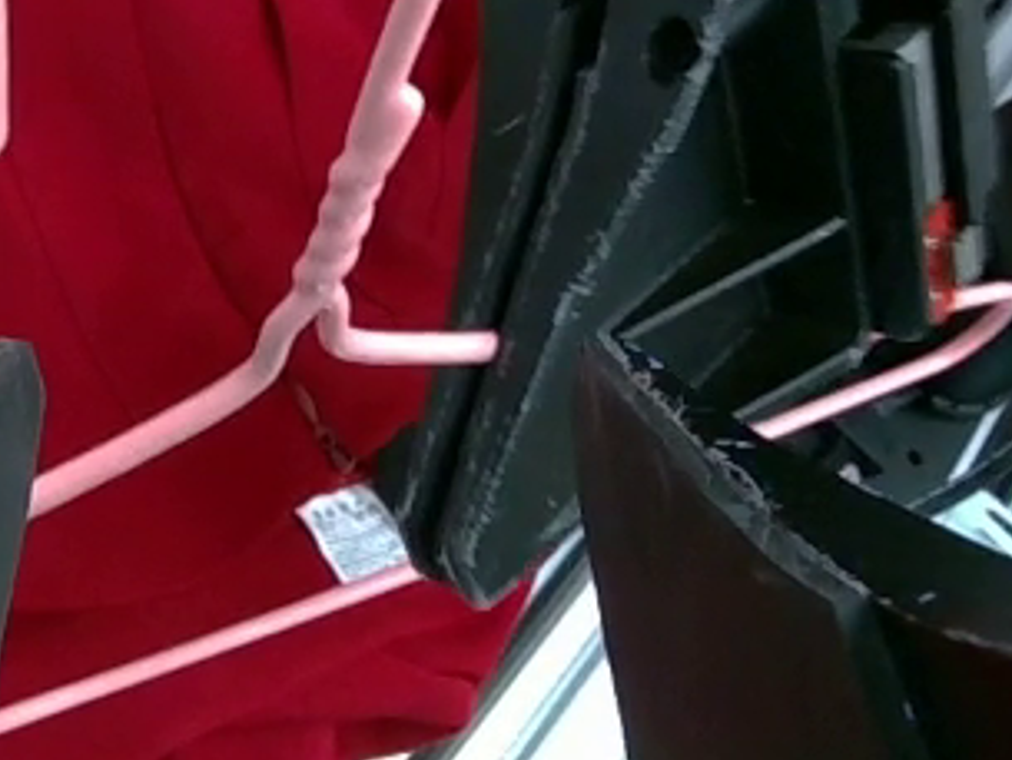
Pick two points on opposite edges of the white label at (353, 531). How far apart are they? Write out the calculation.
Physical size ≈ 2.5 cm
Opposite edges: (334, 492), (374, 572)
Apparent size = √((374 − 334)² + (572 − 492)²) = 89 px
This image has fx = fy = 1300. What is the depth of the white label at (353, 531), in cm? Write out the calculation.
Distance from the camera = focal length × physical size / apparent size = 1300 × 2.5 / 89 = 36.5 cm
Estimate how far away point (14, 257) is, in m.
0.381
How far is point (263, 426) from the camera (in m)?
0.377
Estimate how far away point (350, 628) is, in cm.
34.1
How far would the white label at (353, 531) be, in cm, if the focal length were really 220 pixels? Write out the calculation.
Distance from the camera = focal length × physical size / apparent size = 220 × 2.5 / 89 = 6.2 cm
